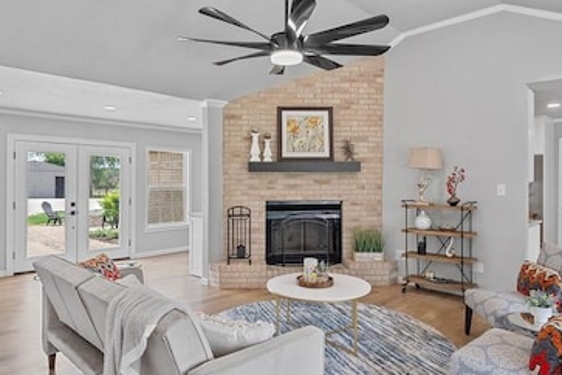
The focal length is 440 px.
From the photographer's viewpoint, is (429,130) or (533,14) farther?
(429,130)

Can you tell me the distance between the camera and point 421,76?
18.0 feet

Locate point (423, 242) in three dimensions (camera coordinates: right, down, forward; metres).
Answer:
(1.73, 0.67, 5.44)

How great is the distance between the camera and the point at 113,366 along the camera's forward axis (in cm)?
195

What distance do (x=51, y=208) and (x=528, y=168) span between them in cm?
647

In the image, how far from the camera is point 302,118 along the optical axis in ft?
19.4

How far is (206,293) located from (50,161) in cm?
333

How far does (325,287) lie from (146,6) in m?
2.76

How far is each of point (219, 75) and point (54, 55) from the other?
5.79ft

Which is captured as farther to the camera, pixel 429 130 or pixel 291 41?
pixel 429 130

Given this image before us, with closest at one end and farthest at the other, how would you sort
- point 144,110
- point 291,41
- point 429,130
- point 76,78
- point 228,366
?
point 228,366 → point 291,41 → point 76,78 → point 429,130 → point 144,110

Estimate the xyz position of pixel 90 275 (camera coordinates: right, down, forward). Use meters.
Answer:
(-1.10, 0.50, 2.53)

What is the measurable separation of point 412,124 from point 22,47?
170 inches

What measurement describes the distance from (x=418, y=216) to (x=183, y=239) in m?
4.70

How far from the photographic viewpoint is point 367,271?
561 centimetres

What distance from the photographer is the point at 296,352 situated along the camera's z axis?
202 cm

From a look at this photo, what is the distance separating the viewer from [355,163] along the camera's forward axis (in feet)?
18.9

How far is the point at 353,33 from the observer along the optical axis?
265 cm

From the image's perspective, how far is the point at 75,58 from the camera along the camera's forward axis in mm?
4145

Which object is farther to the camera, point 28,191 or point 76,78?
point 28,191

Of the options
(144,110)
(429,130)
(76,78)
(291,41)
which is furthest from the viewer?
(144,110)

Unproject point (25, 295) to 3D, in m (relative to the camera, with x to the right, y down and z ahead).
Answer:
(-3.00, 1.26, 5.12)

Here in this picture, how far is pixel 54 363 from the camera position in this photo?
3.11 m
